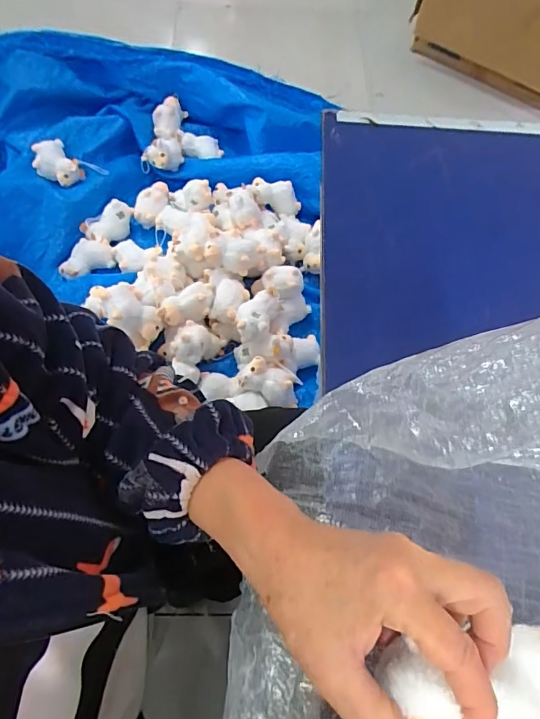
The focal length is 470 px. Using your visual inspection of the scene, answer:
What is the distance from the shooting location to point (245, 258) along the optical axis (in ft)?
2.99

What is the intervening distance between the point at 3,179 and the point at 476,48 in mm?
1269

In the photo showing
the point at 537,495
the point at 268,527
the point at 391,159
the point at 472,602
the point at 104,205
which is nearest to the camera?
the point at 472,602

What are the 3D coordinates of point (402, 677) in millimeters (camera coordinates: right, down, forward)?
(61, 147, 216)

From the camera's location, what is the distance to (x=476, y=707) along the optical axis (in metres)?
0.20

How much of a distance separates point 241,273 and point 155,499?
0.73 metres

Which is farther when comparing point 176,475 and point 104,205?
point 104,205

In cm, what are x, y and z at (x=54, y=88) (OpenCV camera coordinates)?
(-45.1, -56.8, 97.7)

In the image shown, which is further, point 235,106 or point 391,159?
point 235,106

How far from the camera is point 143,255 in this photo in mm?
975

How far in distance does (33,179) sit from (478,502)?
103.1 cm

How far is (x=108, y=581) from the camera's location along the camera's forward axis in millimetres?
262

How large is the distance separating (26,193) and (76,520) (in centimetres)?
92.0

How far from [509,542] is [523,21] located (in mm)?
1392

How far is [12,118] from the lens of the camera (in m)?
1.00

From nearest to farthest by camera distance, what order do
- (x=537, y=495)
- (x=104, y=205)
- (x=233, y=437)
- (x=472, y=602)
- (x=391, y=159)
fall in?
(x=472, y=602) → (x=233, y=437) → (x=537, y=495) → (x=391, y=159) → (x=104, y=205)

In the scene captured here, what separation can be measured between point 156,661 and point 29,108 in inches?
42.71

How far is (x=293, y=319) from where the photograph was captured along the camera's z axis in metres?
0.97

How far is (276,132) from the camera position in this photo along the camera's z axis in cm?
109.9

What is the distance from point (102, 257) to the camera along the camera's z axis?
98.6cm

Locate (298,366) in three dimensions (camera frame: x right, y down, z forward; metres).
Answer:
(0.055, 0.015, 0.911)

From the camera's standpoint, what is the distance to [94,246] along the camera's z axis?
3.223 ft

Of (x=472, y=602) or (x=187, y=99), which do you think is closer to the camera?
(x=472, y=602)
